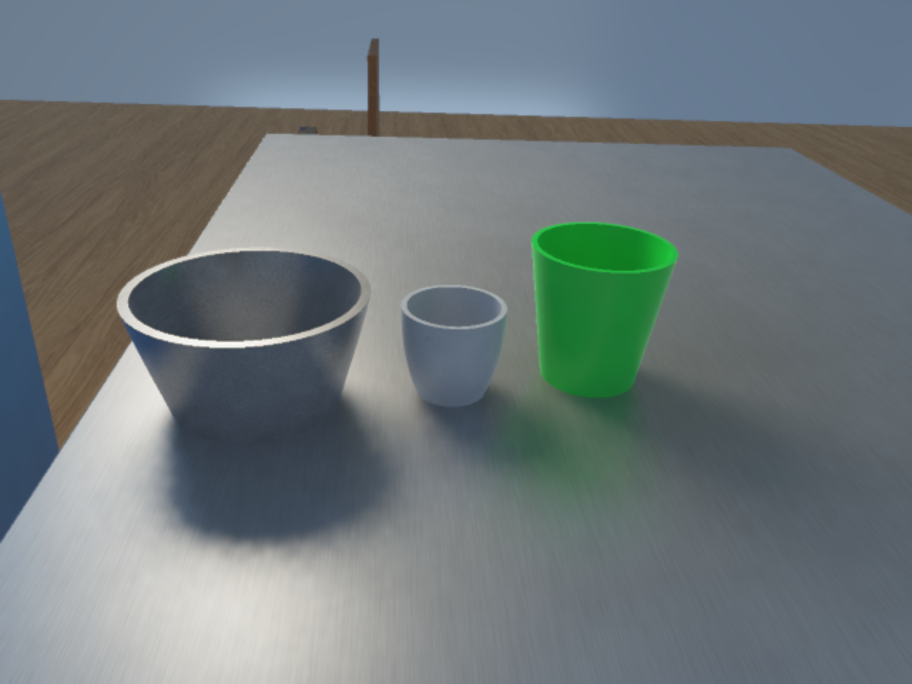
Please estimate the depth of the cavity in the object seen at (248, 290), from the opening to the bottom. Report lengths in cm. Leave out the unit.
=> 5.8
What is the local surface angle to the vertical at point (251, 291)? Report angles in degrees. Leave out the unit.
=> 15
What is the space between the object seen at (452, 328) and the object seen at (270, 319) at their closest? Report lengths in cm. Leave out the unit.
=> 1.8
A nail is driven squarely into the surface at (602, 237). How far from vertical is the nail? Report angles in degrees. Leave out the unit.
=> 81
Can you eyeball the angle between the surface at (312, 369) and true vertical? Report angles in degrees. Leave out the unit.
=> 15
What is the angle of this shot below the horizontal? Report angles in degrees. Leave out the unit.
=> 27
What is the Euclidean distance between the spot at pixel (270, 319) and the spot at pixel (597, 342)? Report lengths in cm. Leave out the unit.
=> 18.1
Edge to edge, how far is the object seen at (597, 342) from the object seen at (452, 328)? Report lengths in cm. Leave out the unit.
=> 1.9
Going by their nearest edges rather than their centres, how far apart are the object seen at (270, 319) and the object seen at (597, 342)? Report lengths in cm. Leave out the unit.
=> 8.7
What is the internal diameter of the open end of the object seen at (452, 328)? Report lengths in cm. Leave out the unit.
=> 4.9
